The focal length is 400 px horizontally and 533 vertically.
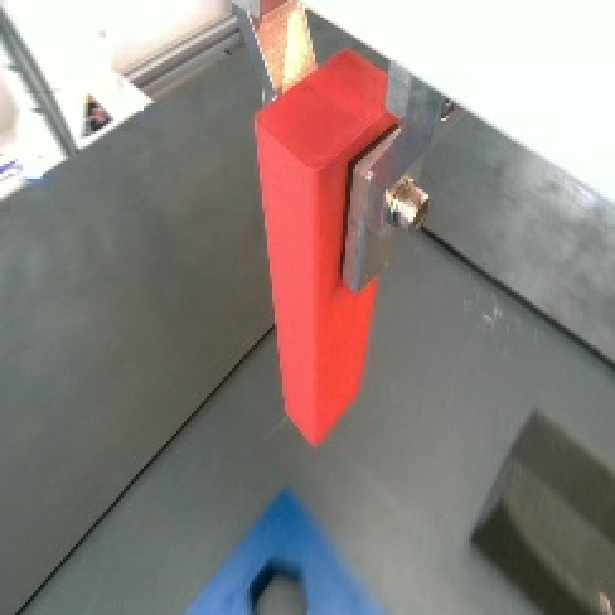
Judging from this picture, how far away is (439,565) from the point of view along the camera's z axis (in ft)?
1.092

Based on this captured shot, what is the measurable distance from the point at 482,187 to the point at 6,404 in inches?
20.30

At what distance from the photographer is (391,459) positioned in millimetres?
378

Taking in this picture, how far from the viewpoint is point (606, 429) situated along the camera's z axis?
39.3 centimetres

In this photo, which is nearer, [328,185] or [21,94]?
[328,185]

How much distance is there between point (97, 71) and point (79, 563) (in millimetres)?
380

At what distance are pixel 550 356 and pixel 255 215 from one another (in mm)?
345

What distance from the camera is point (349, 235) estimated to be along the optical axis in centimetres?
13.0

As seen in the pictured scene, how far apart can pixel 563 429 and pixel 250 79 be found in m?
0.405

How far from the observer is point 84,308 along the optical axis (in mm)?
336

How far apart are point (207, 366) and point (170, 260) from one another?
0.087 metres

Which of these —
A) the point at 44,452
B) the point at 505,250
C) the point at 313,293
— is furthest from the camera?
the point at 505,250

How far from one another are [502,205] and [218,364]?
0.361m

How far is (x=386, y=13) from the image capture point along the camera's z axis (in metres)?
0.078

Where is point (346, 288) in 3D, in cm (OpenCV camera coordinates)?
(1.5, -0.6, 15.7)

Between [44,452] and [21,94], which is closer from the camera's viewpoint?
[44,452]

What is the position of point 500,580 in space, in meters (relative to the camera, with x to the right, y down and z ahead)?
(0.162, 0.173, 0.327)

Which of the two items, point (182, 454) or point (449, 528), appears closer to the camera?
point (449, 528)

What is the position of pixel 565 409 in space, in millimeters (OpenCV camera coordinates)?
(266, 79, 403)

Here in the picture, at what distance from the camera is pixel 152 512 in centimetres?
35.3

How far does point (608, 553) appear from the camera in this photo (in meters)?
0.332

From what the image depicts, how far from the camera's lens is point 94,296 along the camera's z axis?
13.43 inches

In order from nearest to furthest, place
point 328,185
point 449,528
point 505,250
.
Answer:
point 328,185
point 449,528
point 505,250
